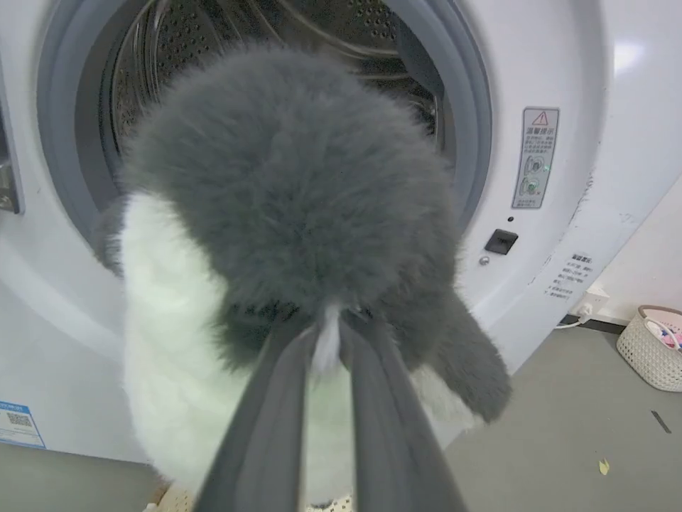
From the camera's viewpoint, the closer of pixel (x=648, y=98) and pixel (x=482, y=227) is pixel (x=648, y=98).
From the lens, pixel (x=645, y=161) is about 254 millimetres away.
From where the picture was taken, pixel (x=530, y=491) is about 655 millimetres away.
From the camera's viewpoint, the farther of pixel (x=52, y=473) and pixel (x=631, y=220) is pixel (x=52, y=473).
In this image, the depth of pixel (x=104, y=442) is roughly 439 millimetres.
